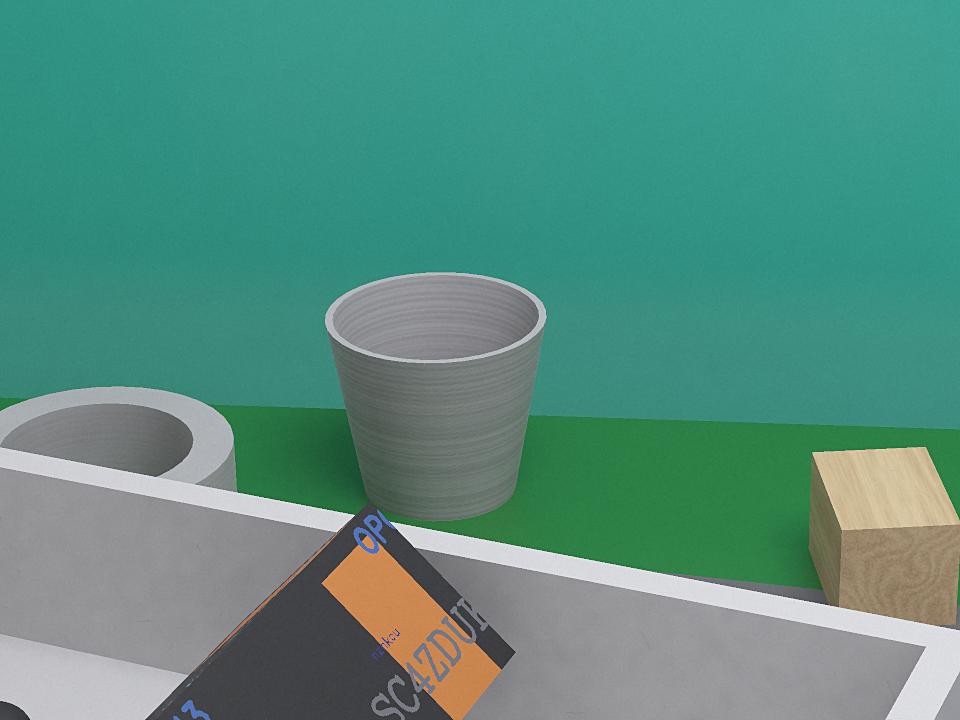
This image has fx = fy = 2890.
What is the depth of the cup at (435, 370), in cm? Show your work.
Actual size ≈ 10.7 cm
Opposite edges: (435, 272), (435, 520)
Size in the image = 520 − 272 = 248 px
Depth = focal length × actual size ÷ size in the image = 2890 × 10.7 ÷ 248 = 124.7 cm
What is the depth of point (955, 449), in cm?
121.8
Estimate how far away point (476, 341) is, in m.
1.21
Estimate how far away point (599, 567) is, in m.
0.98
